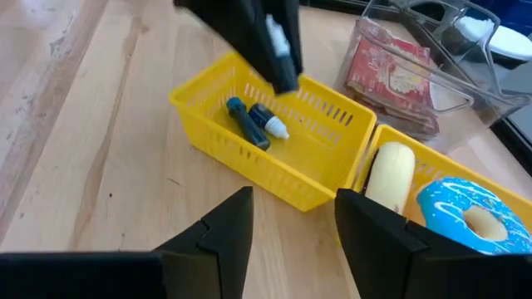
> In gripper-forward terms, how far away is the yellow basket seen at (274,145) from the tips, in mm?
161 mm.
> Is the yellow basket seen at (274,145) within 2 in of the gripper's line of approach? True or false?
True.
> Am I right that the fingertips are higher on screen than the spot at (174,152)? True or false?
False.
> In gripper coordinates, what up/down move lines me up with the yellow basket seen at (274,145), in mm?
35 mm down.
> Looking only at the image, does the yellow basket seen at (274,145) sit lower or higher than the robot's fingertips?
Higher.
